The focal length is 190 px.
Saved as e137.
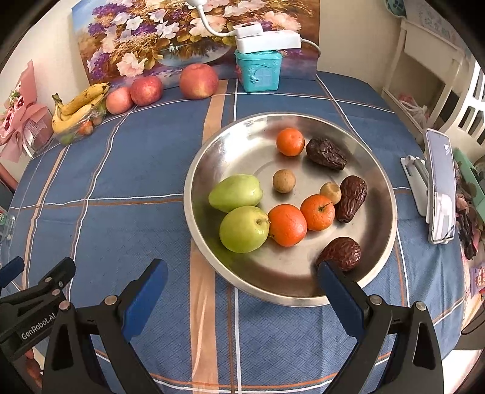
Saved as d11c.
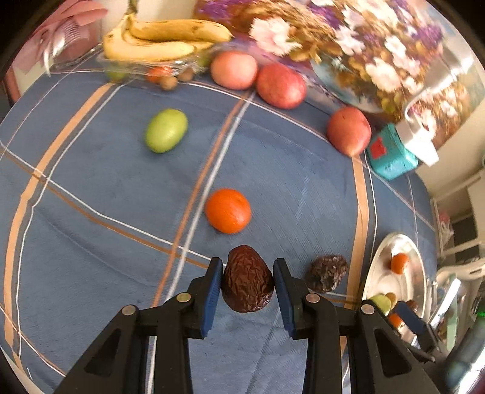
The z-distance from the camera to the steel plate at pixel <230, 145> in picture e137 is 222 mm.
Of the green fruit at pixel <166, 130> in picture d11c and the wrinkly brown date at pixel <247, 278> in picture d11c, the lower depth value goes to the wrinkly brown date.
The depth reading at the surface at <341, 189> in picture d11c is 228 mm.
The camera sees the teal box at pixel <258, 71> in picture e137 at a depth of 269 mm.
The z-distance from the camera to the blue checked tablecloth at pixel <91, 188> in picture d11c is 142 mm.
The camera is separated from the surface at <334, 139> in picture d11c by 247 mm.
